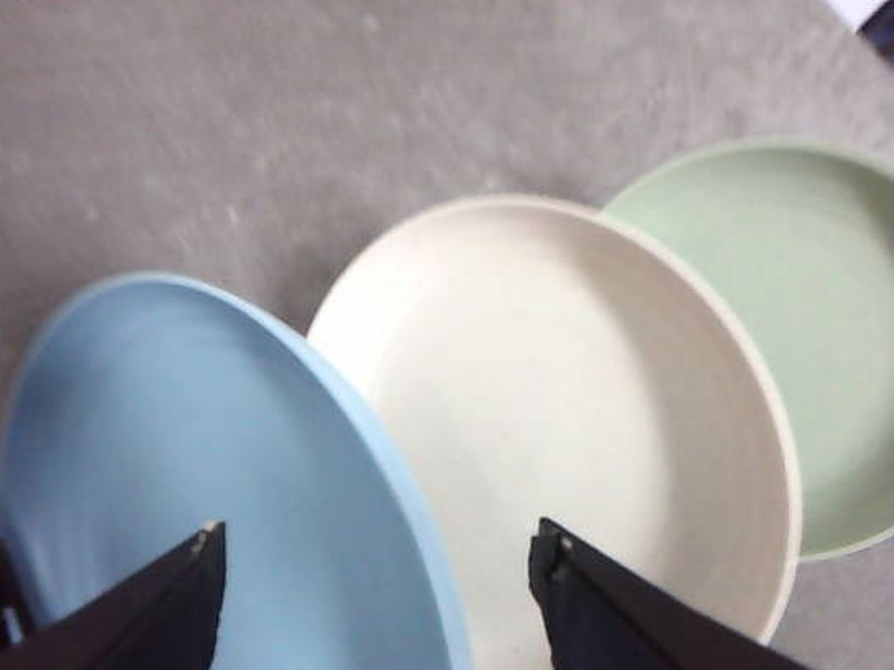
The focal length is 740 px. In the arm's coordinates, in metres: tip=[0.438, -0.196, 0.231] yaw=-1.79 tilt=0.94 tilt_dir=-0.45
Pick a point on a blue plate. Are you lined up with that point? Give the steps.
Blue plate: pixel (173, 478)
Going straight down, the gripper lands at: (273, 668)
Offset right in the picture ≈ -0.037 m
Offset up in the picture ≈ 0.056 m
Picture right, in the arm's axes = (cos(yaw), sin(yaw)) = (cos(-1.79), sin(-1.79)) = (-0.217, -0.976)
Picture up, in the arm's axes = (-sin(yaw), cos(yaw)) = (0.976, -0.217)
Move = offset right × picture right + offset up × picture up = -0.037 × (-0.217, -0.976) + 0.056 × (0.976, -0.217) = (0.063, 0.024) m
Target = tip + move = (0.438, -0.196) + (0.063, 0.024) = (0.501, -0.172) m
Length of the move = √(0.063² + 0.024²) = 0.067 m
Lined up (within 0.02 m)? 0.067 ≥ 0.02, so no
